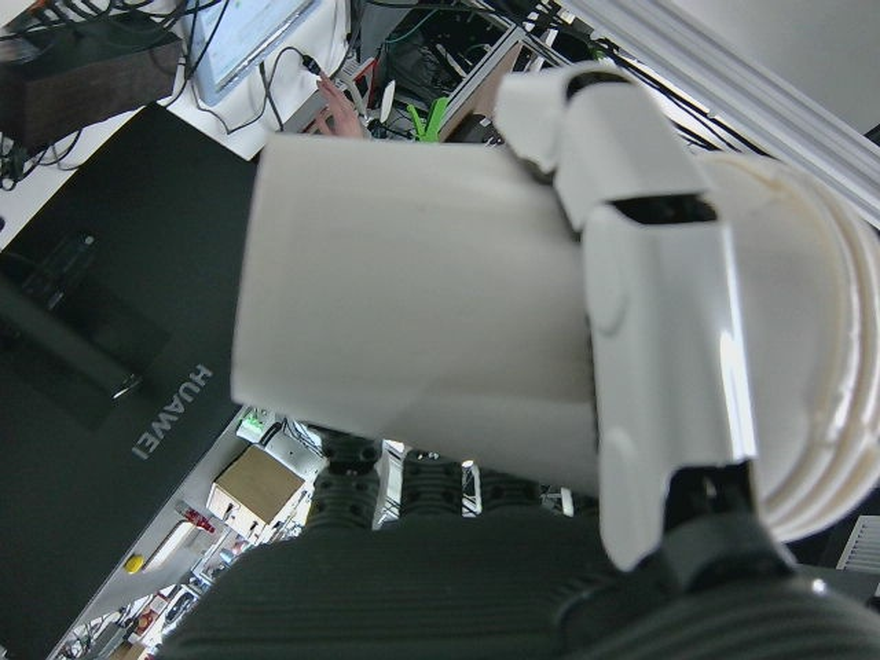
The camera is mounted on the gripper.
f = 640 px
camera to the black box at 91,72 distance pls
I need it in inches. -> about 33.4 inches
